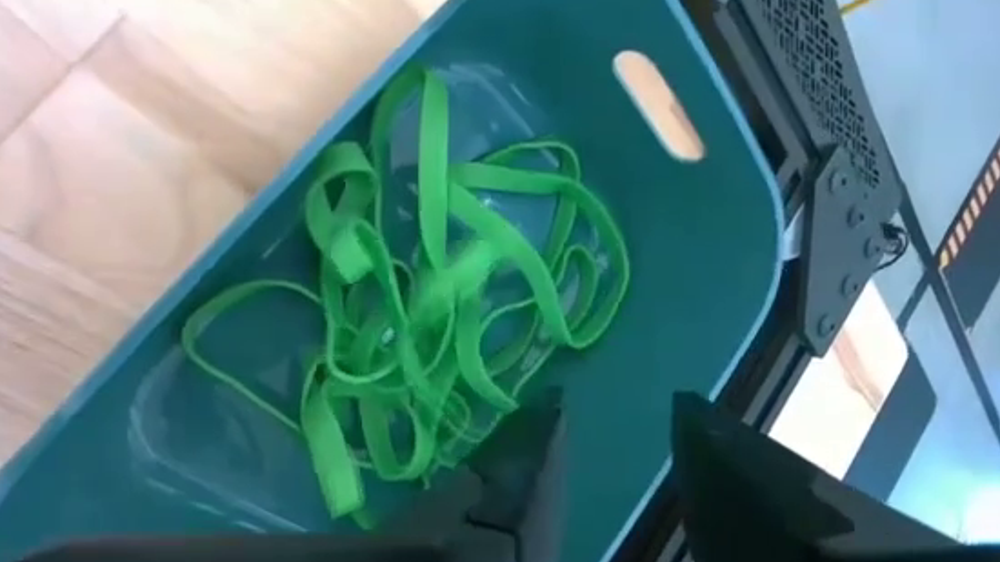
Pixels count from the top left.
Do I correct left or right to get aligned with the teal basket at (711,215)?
right

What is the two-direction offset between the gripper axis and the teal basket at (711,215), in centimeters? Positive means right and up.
2.7, 2.4

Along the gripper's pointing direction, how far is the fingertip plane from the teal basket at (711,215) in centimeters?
6.0

